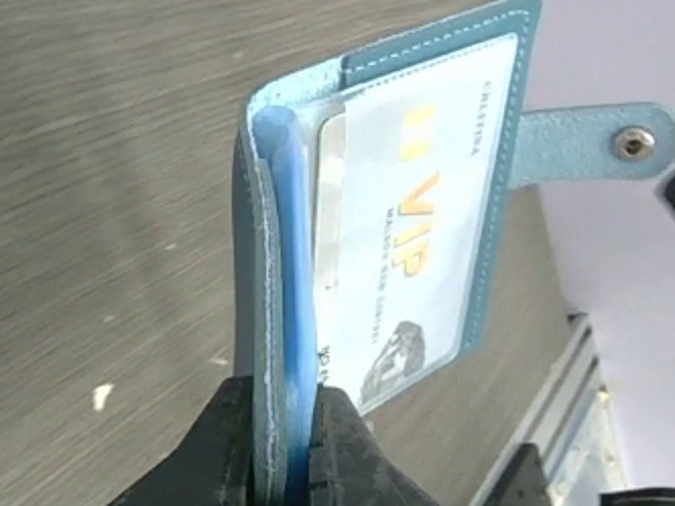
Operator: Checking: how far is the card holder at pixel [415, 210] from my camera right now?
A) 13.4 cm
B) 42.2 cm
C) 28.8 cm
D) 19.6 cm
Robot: D
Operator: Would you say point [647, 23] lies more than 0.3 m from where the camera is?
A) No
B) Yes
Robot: B
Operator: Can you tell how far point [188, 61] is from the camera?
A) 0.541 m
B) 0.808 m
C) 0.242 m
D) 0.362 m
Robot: D
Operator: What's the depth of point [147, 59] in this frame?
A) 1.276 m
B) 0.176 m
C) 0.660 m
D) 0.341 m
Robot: D
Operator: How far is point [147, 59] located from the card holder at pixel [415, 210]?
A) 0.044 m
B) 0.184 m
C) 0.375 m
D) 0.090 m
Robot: B
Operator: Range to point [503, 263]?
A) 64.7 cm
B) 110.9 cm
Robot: A
